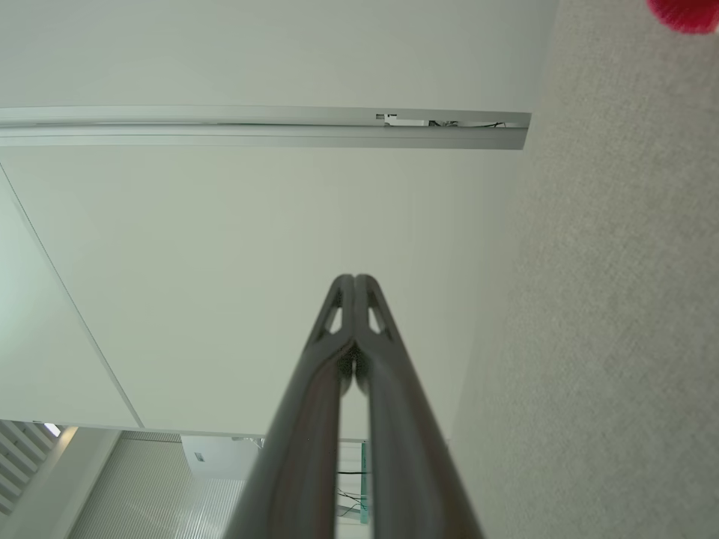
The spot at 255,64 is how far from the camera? About 589mm.
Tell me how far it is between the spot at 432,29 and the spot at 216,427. ~1226mm
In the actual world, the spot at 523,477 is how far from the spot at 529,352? Just about 107mm.
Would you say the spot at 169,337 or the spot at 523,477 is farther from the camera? The spot at 169,337.
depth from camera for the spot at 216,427 Estimated at 1188mm.
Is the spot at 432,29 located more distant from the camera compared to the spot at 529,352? yes
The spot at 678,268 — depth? Around 159mm.
